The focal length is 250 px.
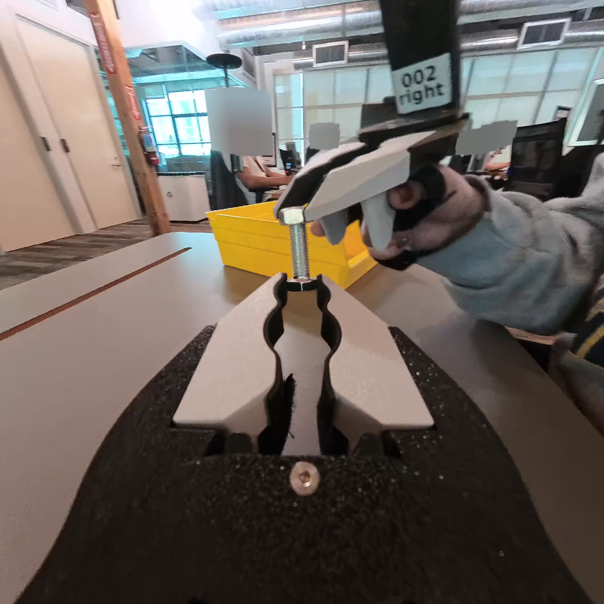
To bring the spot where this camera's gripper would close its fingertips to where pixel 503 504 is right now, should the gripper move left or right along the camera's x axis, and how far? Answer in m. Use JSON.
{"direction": "right", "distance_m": 0.039}

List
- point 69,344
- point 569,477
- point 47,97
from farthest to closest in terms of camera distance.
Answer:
point 47,97 > point 69,344 > point 569,477

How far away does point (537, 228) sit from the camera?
22.1 cm

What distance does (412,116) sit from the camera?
19.3 cm

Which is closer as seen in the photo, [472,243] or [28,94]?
[472,243]

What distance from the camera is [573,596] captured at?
1.57 inches

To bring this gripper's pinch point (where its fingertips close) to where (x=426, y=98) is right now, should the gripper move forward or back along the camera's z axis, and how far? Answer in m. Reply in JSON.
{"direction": "forward", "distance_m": 0.039}

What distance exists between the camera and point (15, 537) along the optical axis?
0.448 feet

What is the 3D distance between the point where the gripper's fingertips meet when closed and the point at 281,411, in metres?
0.117

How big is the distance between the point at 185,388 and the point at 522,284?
29.3 cm

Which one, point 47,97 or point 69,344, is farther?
point 47,97

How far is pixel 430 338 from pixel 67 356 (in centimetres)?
39.7

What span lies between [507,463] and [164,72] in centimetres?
605.0

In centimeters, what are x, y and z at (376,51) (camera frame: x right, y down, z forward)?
(143.8, -484.3, 489.8)

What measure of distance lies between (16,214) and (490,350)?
4622 millimetres

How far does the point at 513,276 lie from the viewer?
23.4cm

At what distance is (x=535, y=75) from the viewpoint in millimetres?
4963

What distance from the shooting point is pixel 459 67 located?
176 millimetres

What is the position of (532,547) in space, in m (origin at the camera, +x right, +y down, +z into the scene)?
(0.041, 0.043, 0.045)

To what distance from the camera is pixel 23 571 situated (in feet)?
0.409

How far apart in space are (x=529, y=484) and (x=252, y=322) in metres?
0.198

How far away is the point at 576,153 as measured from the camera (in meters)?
1.573

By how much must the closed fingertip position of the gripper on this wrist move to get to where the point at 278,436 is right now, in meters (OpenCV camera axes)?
(-0.018, 0.113, 0.033)

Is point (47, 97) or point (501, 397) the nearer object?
point (501, 397)

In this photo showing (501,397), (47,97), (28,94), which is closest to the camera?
(501,397)

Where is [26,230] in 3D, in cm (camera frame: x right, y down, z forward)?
(-335.9, -87.8, 309.4)

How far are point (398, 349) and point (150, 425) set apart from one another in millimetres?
75
